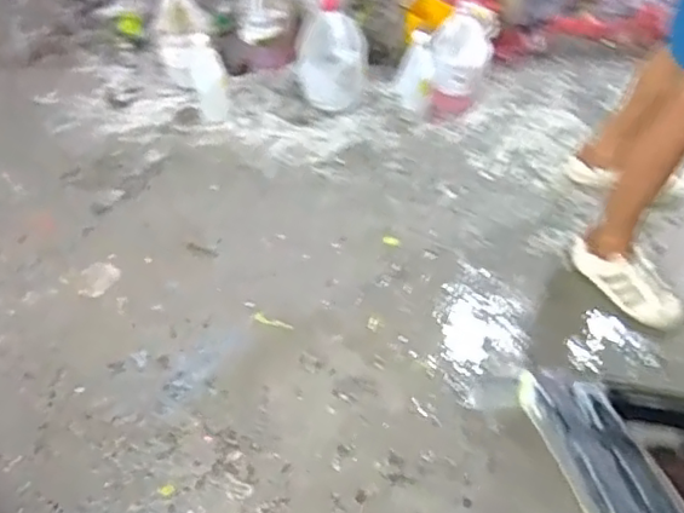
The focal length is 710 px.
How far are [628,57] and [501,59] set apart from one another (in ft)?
1.251

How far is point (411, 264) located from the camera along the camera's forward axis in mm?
1734

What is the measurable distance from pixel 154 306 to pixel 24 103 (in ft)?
2.476

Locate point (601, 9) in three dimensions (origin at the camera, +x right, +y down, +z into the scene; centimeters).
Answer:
(78.4, -74.8, 218.7)

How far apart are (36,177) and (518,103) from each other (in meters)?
1.340

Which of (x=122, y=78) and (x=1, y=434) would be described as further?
(x=122, y=78)

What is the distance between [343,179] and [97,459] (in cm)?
89.3

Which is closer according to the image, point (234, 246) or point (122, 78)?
point (234, 246)

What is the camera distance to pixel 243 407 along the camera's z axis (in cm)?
153.1

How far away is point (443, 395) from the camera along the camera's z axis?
1583mm

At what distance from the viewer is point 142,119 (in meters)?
2.020

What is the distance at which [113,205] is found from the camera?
185.7cm

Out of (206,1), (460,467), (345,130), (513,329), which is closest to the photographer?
(460,467)

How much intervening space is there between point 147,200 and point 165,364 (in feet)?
1.553

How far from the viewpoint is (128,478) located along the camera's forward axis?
146.3 cm

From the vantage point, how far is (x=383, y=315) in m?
1.661

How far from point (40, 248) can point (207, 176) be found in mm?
462

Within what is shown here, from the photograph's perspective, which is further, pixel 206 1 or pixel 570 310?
pixel 206 1

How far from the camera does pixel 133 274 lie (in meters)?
1.726

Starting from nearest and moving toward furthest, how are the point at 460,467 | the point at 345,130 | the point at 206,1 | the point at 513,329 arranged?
the point at 460,467 < the point at 513,329 < the point at 345,130 < the point at 206,1

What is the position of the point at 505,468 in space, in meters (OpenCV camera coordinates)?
(0.348, 0.452, 1.502)

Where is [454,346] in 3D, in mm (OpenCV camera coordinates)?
(262, 210, 1653)

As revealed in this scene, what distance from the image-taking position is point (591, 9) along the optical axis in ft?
7.174
